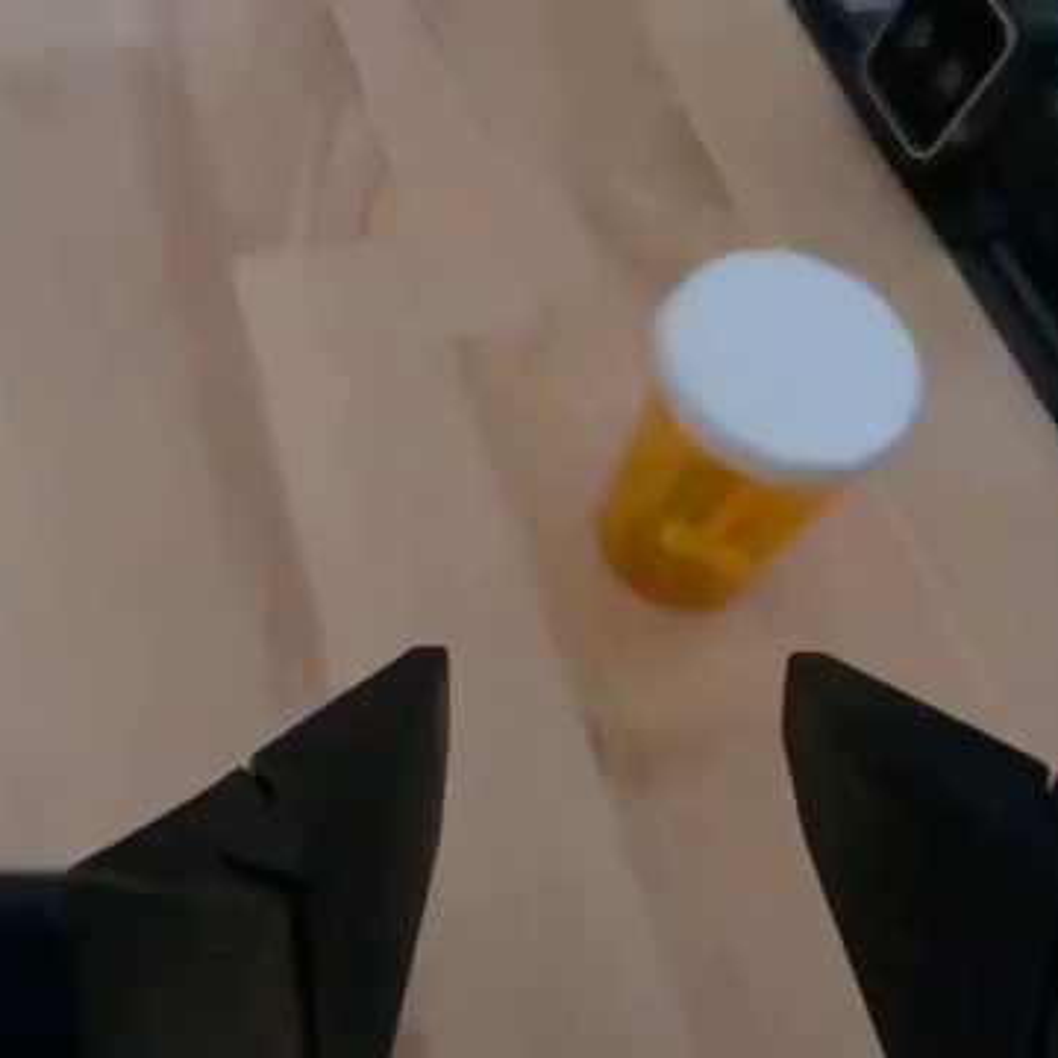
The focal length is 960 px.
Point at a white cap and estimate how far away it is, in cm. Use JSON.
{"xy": [789, 371], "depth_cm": 15.7}
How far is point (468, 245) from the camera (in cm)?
24.7
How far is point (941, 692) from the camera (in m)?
0.212
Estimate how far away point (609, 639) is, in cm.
20.4
